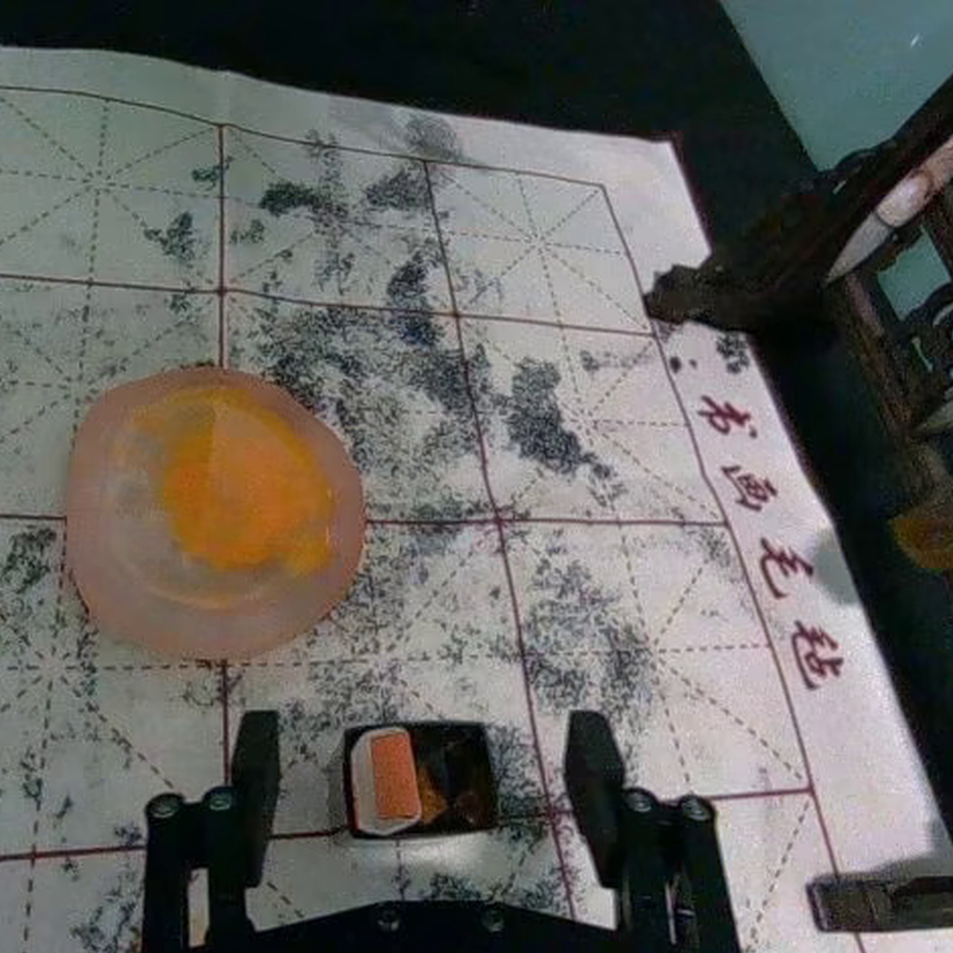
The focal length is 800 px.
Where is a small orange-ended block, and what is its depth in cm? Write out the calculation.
Position in the image: (398, 801)
Endpoints: (391, 735), (399, 818)
Size in the image = √((399 − 391)² + (818 − 735)²) = 83 px
Actual size ≈ 1.9 cm
Distance = focal length × actual size / size in the image = 800 × 1.9 / 83 = 18.3 cm
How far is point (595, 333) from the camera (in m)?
0.357
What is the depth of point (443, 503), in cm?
29.2
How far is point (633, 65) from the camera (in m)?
0.482
